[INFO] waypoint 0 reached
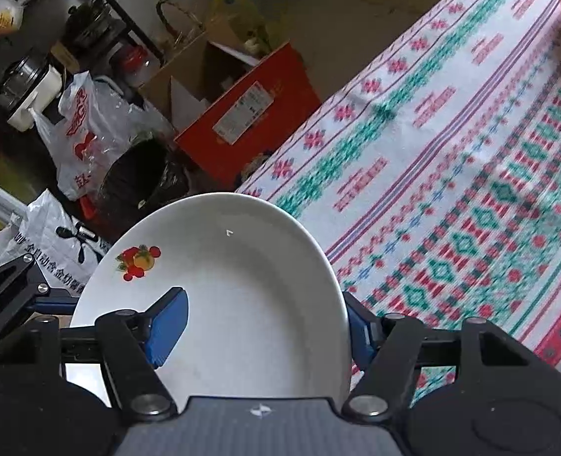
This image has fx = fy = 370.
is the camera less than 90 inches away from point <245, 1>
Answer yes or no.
yes
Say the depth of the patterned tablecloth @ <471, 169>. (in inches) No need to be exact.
7 inches
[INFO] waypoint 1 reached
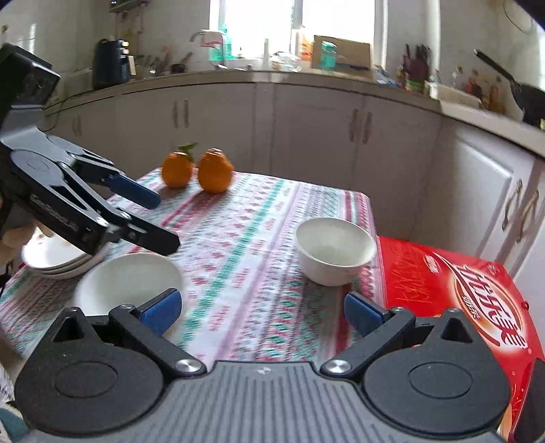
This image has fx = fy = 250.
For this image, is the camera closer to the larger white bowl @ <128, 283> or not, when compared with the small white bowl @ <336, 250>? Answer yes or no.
yes
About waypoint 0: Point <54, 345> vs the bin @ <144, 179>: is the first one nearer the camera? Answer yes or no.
yes
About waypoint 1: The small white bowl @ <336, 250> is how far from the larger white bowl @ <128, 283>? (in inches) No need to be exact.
11 inches
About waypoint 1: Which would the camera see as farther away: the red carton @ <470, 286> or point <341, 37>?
point <341, 37>
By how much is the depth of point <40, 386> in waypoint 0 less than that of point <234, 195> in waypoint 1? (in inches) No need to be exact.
19 inches
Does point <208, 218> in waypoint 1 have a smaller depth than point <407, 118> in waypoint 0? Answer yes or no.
no
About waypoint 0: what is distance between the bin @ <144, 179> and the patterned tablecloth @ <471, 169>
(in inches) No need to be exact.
36 inches
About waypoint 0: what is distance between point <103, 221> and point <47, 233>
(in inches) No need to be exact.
10 inches
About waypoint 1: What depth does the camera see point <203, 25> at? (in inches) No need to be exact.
47 inches
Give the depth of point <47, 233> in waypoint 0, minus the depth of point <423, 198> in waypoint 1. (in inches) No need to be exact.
-16 inches
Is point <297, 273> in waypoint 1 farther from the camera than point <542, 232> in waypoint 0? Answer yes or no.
yes
